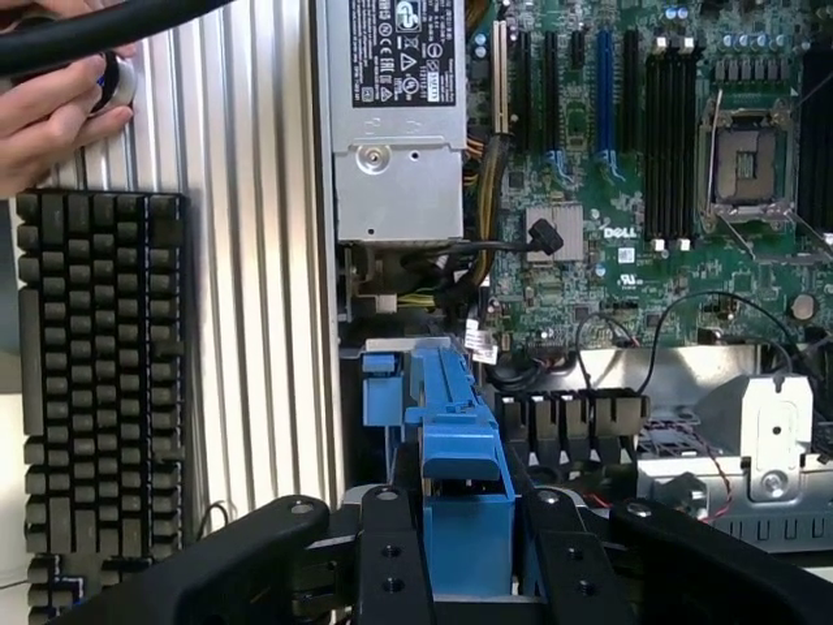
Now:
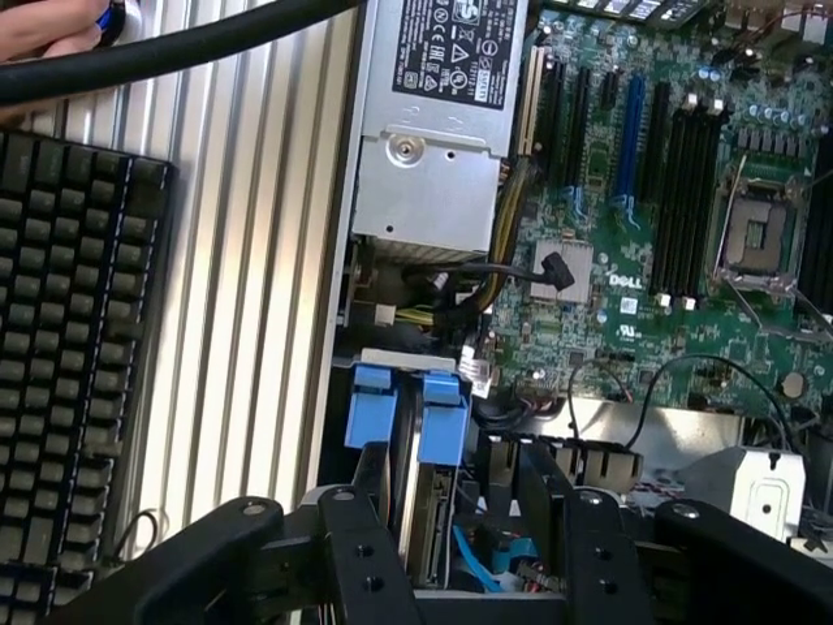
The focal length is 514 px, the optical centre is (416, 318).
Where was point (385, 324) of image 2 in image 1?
[390, 312]
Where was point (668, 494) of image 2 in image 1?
[686, 429]
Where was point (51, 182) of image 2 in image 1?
[83, 230]
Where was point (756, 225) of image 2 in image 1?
[746, 156]
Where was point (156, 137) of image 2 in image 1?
[165, 172]
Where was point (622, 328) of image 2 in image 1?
[623, 278]
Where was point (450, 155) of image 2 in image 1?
[415, 156]
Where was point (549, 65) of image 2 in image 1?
[514, 37]
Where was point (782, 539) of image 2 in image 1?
[796, 458]
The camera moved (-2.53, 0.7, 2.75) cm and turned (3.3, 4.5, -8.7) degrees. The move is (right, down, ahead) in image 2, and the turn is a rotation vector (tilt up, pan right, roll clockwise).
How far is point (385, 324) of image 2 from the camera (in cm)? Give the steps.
Same point in image 1: (390, 312)
Lens distortion: small
Corrected for the turn = (390, 312) rotated by (-3.3, -4.5, 8.7) degrees = (348, 335)
Parallax in x = 348 - 385 = -37 px
Pixels from centre = 348 - 416 = -68 px
Depth = (focal length * move right - pixels from centre * move ahead) / parallax = (514 * (-2.53) - (-68) * 2.75) / (-37) = (-1300.42 - (-187)) / (-37) = -1113.42 / (-37) = 30.1 cm
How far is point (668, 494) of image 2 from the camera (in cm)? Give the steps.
Same point in image 1: (686, 429)
Lens distortion: small
Corrected for the turn = (686, 429) rotated by (-3.3, -4.5, 8.7) degrees = (619, 492)
Parallax in x = 619 - 668 = -49 px
Pixels from centre = 619 - 416 = 203 px
Depth = (focal length * move right - pixels from centre * move ahead) / parallax = (514 * (-2.53) - 203 * 2.75) / (-49) = (-1300.42 - 558.25) / (-49) = -1858.67 / (-49) = 37.9 cm
